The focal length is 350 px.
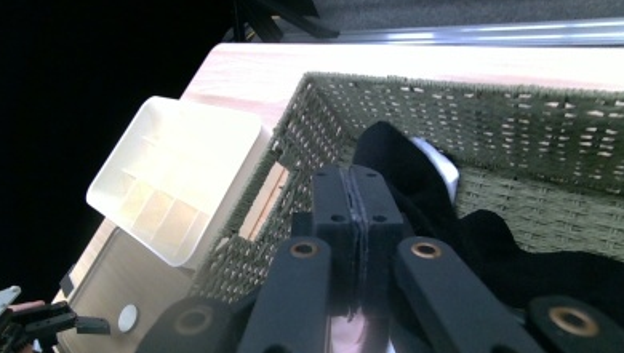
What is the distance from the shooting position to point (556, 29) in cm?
104.4

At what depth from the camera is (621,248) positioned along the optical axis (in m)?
0.256

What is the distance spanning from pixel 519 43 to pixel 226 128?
103.4 centimetres

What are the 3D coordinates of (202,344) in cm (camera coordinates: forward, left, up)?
(5.1, 1.6, -2.4)

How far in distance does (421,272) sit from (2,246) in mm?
1539

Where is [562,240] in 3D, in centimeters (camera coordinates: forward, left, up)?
(27.6, -20.1, -5.1)

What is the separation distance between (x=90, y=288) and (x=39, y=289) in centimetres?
101.0

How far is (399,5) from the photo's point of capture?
1445mm

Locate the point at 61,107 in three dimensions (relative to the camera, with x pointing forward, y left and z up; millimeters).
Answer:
(1193, 867, 239)

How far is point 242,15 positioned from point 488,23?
105.6cm

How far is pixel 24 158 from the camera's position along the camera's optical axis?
3.765ft

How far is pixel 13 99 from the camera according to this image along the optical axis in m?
1.083

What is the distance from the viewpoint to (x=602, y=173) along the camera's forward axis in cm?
26.2

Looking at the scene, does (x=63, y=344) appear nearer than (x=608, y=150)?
No

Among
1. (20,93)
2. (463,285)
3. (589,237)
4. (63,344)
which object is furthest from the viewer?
(20,93)

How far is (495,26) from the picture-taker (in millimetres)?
1165

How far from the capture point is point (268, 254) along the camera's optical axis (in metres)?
0.362

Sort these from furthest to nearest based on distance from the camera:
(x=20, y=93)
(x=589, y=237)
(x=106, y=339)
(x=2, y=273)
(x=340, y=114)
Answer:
(x=2, y=273)
(x=20, y=93)
(x=106, y=339)
(x=340, y=114)
(x=589, y=237)

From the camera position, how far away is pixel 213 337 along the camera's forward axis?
52 millimetres

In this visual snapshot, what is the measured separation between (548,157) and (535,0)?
3.825 feet

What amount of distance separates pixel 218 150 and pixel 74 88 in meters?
1.031

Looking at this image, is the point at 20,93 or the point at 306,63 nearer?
the point at 306,63

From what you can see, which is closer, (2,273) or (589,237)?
(589,237)
